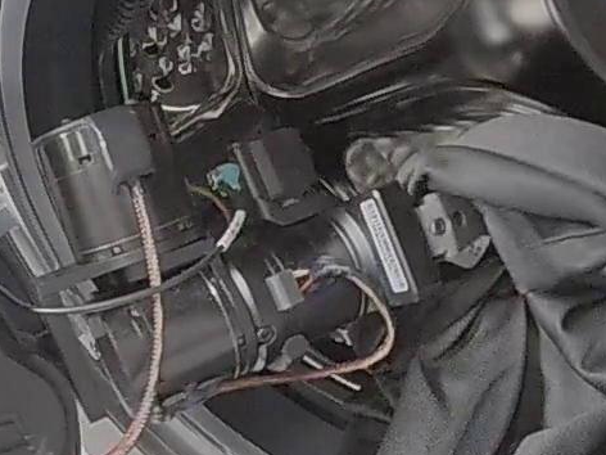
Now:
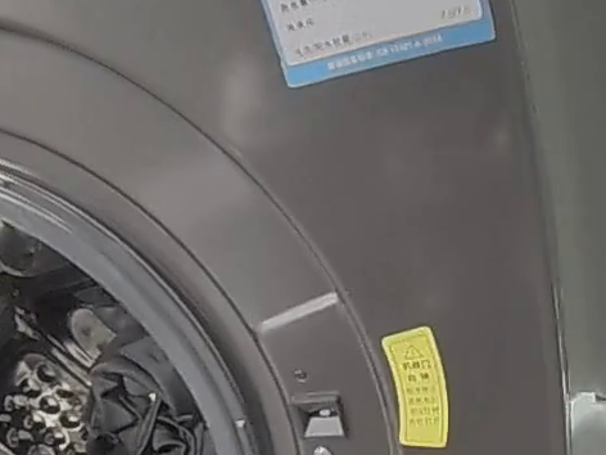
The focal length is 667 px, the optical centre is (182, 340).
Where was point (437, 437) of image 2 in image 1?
out of view
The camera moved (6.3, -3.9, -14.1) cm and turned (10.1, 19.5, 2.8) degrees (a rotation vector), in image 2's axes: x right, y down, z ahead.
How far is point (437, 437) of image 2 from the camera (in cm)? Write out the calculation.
In image 1: out of view, so can't triangulate
Depth ≈ 25.7 cm
